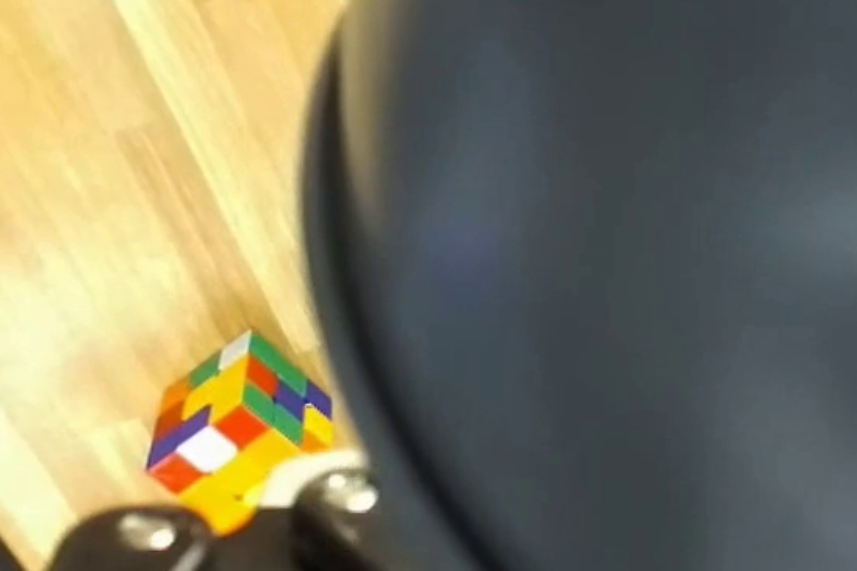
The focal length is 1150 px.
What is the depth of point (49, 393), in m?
0.514
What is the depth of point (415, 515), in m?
0.091
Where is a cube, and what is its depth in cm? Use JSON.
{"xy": [241, 426], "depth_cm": 48.5}
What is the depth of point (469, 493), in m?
0.088
